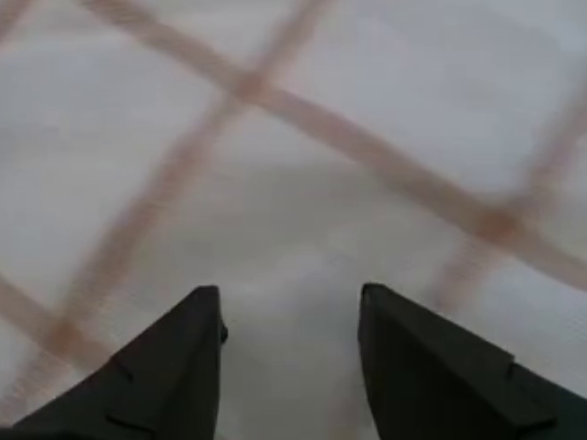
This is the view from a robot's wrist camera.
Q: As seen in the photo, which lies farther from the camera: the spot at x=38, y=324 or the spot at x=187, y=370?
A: the spot at x=38, y=324
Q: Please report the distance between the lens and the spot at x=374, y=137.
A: approx. 12.8 centimeters
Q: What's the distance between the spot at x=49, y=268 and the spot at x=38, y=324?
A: approx. 1.2 centimeters
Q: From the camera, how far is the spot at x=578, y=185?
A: approx. 12.6 centimeters
